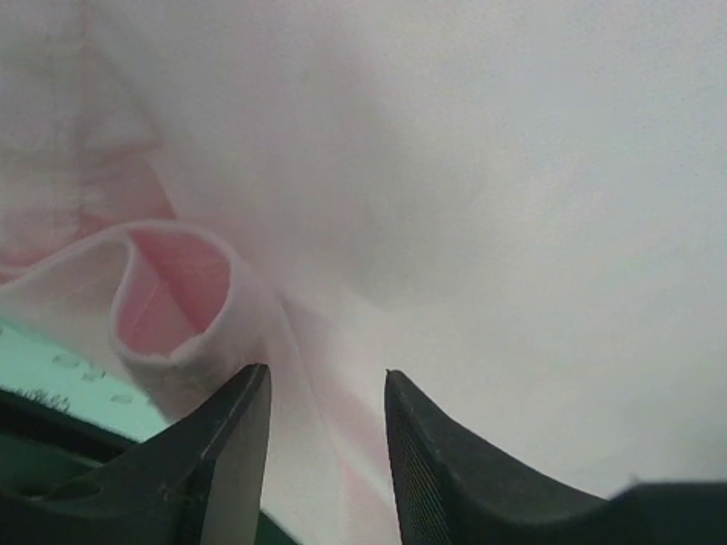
1. what depth is pixel (48, 456) at
Report lengths in meters. Digits only.
0.190
2. what depth is pixel (124, 319) at
Report lengths in meters. Digits only.
0.123
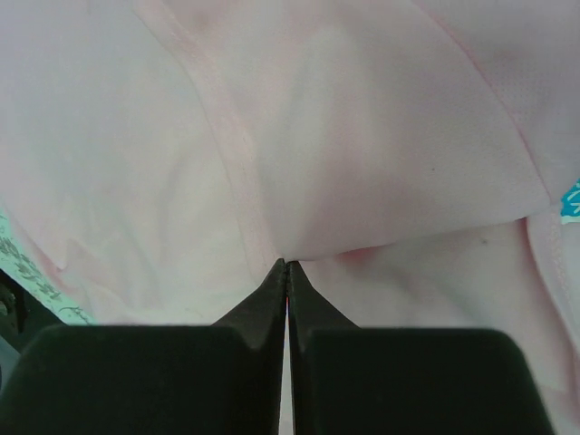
3. what depth is pixel (37, 194) at
Report lengths in meters. Digits only.
0.286
4. what depth is pixel (162, 47) at
Report lengths in meters. Digits only.
0.182
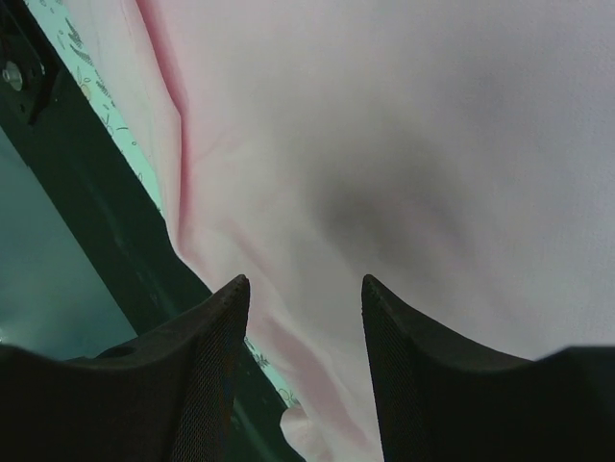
5. what depth is pixel (544, 198) at
Report lengths in meters. Digits only.
0.129
6. what depth is pixel (346, 103) at
Report lengths in meters. Digits only.
0.154
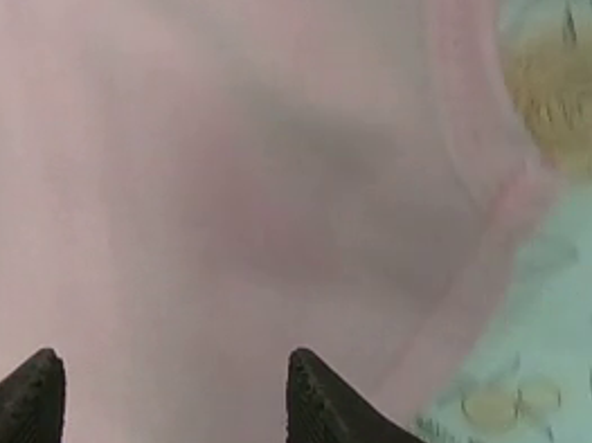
7. what depth is pixel (91, 232) at
Report lengths in meters. Digits only.
0.205
8. what depth is pixel (363, 199) at
Report lengths in meters. Digits only.
0.186
